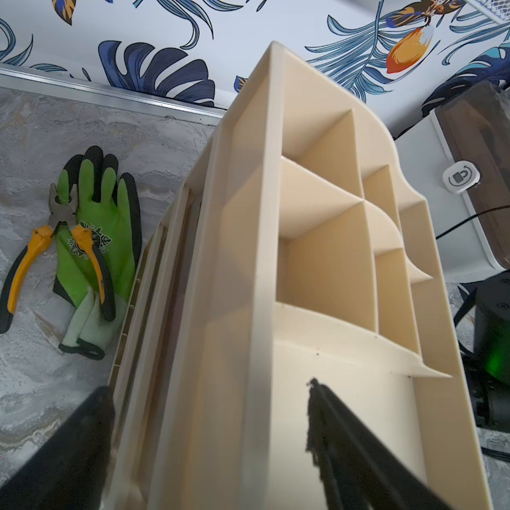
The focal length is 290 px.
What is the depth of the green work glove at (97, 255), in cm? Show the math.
Actual size ≈ 24.0 cm
Edges: (94, 358), (101, 150)
Apparent size = sqrt((101 - 94)^2 + (358 - 150)^2) = 208 px
Depth = focal length * actual size / apparent size = 290 * 24.0 / 208 = 33.5 cm
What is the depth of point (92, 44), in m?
0.400
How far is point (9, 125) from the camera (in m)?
0.350
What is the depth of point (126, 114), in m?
0.426
